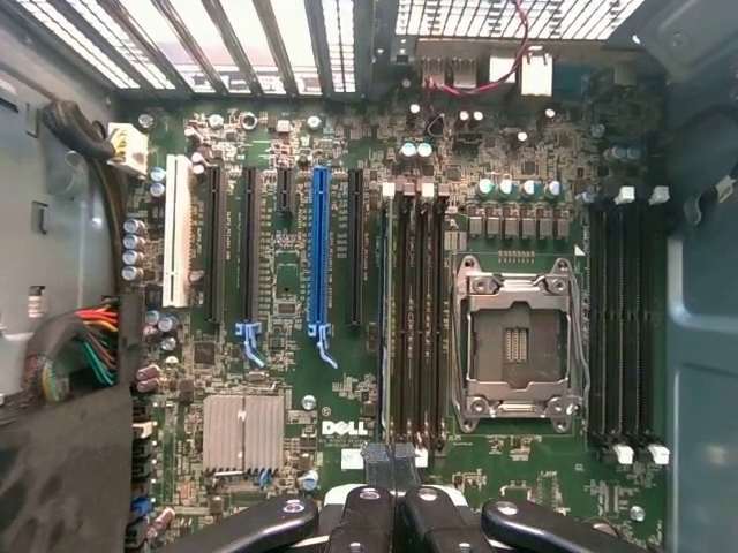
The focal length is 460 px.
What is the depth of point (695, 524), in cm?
24.7
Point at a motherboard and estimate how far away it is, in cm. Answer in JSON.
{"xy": [419, 270], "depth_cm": 26.7}
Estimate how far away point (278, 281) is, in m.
0.268
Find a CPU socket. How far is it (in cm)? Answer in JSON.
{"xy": [513, 363], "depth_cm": 26.6}
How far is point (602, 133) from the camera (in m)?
0.272
